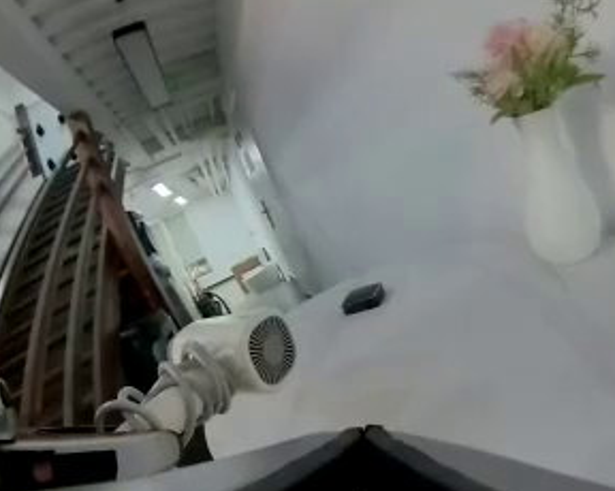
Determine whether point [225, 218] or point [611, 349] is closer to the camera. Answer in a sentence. That would be point [611, 349].
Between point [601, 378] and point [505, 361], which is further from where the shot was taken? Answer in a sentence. Point [505, 361] is more distant.
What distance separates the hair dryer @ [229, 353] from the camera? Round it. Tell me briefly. Close to 10 in.
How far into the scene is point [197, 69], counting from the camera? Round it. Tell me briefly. Close to 110 in.
